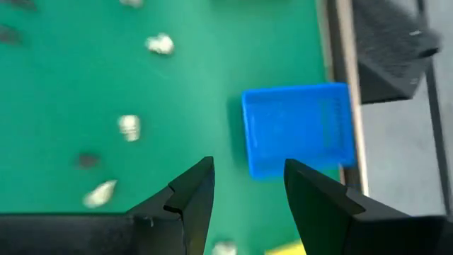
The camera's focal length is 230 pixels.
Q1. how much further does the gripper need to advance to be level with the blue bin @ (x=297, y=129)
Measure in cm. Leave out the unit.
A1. 23.5

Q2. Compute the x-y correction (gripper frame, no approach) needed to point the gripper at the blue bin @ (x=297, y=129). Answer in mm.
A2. 95 right / 70 down

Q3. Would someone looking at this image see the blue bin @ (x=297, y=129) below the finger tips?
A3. no

